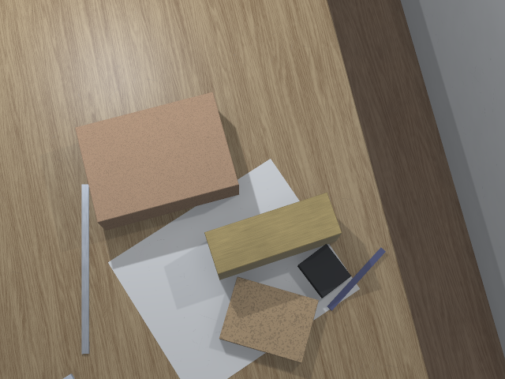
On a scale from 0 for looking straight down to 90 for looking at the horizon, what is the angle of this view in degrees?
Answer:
13
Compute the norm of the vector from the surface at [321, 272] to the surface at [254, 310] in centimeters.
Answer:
12.1
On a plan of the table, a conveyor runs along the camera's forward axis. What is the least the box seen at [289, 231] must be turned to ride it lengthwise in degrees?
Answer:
69
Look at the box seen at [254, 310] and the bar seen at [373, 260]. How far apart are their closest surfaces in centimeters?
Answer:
1.6
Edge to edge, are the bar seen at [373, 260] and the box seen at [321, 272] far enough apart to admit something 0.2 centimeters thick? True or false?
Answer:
True.
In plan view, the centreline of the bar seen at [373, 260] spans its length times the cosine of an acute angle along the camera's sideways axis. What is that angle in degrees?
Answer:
47
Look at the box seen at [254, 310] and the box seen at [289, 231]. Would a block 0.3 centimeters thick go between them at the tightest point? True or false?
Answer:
True.
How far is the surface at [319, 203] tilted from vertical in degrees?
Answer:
90
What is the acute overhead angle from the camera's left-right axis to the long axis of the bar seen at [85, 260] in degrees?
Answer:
87
